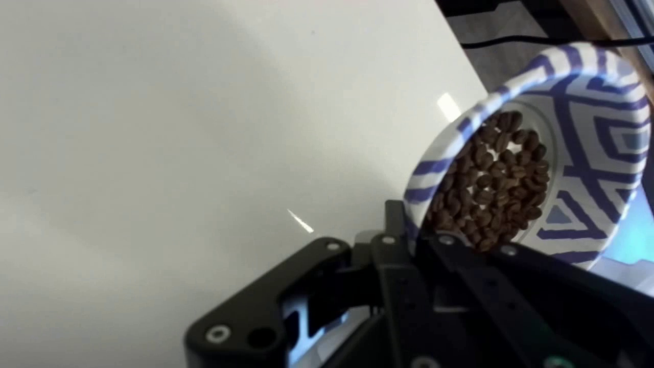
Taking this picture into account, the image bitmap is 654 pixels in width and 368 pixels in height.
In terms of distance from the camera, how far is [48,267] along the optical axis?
0.662ft

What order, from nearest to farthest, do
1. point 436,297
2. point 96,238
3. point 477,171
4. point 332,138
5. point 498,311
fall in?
1. point 498,311
2. point 436,297
3. point 477,171
4. point 96,238
5. point 332,138

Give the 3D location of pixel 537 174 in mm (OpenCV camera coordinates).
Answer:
(110, -6, 198)

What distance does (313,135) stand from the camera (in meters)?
0.248

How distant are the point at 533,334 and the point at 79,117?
212 millimetres

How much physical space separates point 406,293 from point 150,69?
0.579 feet

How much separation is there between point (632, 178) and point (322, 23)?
0.185 meters

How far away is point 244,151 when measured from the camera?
9.07 inches

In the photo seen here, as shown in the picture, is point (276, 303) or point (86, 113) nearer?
point (276, 303)

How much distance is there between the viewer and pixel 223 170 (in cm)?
22.8

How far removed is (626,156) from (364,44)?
0.514ft

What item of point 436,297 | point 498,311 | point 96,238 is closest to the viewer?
point 498,311

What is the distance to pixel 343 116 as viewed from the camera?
25.3cm

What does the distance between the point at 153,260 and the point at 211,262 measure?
34 mm

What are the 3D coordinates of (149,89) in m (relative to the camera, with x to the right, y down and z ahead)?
(-0.096, -0.051, 0.199)

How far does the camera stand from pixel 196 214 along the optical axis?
0.228m

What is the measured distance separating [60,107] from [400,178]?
0.705 feet

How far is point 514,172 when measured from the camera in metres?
0.191

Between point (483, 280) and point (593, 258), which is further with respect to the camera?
point (593, 258)

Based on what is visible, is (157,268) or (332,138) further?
(332,138)

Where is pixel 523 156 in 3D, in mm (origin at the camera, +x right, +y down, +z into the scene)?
(97, -14, 189)

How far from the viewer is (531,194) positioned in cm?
20.4

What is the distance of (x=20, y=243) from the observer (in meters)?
0.193
